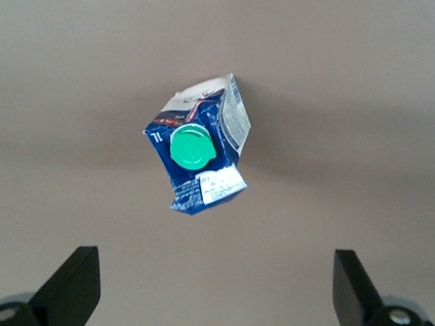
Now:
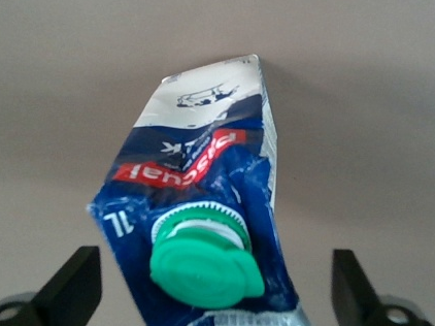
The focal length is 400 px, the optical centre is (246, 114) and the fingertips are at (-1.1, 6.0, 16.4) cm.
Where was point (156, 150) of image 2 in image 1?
[172, 117]
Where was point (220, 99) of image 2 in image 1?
[204, 95]
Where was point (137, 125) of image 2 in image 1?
[162, 111]
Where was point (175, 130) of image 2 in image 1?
[182, 111]
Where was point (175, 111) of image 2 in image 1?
[182, 104]
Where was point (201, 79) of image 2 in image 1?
[197, 89]
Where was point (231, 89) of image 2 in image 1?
[212, 90]
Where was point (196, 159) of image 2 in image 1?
[189, 115]
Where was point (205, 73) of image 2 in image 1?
[200, 86]
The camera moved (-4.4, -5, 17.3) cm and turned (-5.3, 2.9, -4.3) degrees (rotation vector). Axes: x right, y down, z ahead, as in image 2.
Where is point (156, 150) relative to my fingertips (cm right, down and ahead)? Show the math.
Same point in image 1: (172, 117)
Lens distortion: small
Without the rotation = (172, 117) rotated by (5.3, -2.9, 4.3) degrees = (152, 73)
Disparity in y = 73 - 150 = -77 px
Pixels from centre = 73 - 114 = -41 px
Depth = (focal length * move down - pixels from centre * move ahead) / disparity = (400 * (-5) - (-41) * 17.3) / (-77) = (-2000 - (-709.3)) / (-77) = -1290.7 / (-77) = 16.8 cm
Right of the camera = (x - centre x) * depth / focal length = (156 - 246) * 16.8 / 400 = -3.8 cm
Down from the camera = (y - centre y) * depth / focal length = (150 - 114) * 16.8 / 400 = 1.5 cm
Offset = (right, down, depth) - fingertips = (-3.8, 1.5, 16.8) - (-1.1, 6.0, 16.4) = (-2.7, -4.5, 0.4) cm
Between the fingers? no
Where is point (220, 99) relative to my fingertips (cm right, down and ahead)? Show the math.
Same point in image 1: (204, 95)
Lens distortion: small
Without the rotation = (204, 95) rotated by (5.3, -2.9, 4.3) degrees = (186, 53)
Disparity in y = 53 - 99 = -46 px
Pixels from centre = 53 - 114 = -61 px
Depth = (focal length * move down - pixels from centre * move ahead) / disparity = (400 * (-5) - (-61) * 17.3) / (-46) = (-2000 - (-1055.3)) / (-46) = -944.7 / (-46) = 20.5 cm
Right of the camera = (x - centre x) * depth / focal length = (220 - 246) * 20.5 / 400 = -1.3 cm
Down from the camera = (y - centre y) * depth / focal length = (99 - 114) * 20.5 / 400 = -0.8 cm
Offset = (right, down, depth) - fingertips = (-1.3, -0.8, 20.5) - (-1.1, 6.0, 16.4) = (-0.2, -6.8, 4.1) cm
Between the fingers? no
